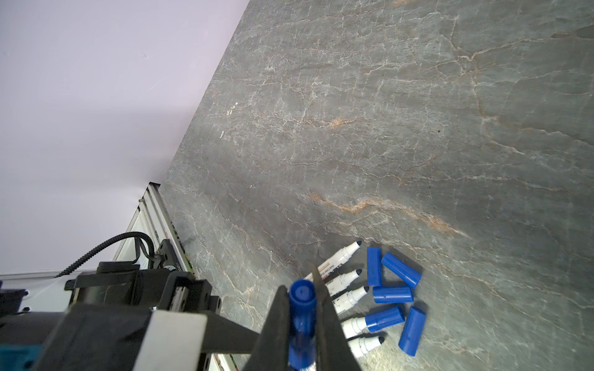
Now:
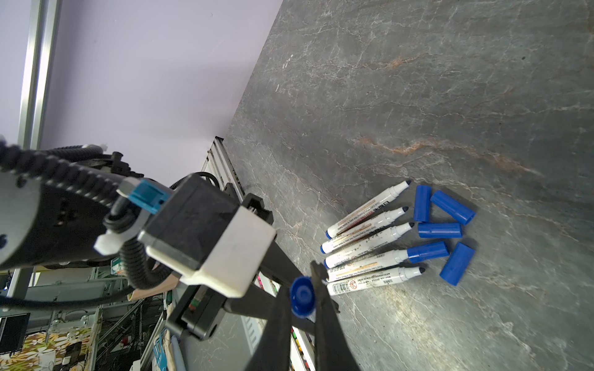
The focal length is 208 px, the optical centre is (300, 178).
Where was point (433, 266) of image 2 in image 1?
[391, 334]
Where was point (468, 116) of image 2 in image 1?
[403, 178]
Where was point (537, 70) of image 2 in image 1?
[451, 142]
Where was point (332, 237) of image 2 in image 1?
hidden
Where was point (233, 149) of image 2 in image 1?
[171, 198]
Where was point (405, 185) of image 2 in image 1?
[356, 245]
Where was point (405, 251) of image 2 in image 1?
[363, 319]
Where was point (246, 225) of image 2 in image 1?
moved
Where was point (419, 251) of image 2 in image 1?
[377, 319]
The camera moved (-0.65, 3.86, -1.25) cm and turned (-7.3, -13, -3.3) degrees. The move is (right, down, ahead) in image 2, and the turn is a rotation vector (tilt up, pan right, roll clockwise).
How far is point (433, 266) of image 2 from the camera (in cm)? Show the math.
Same point in image 1: (391, 334)
Lens distortion: small, but non-square pixels can throw off triangulation
Estimated depth ≈ 20.2 cm
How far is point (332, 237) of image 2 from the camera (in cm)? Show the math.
Same point in image 1: hidden, so can't triangulate
Estimated depth ≈ 28.2 cm
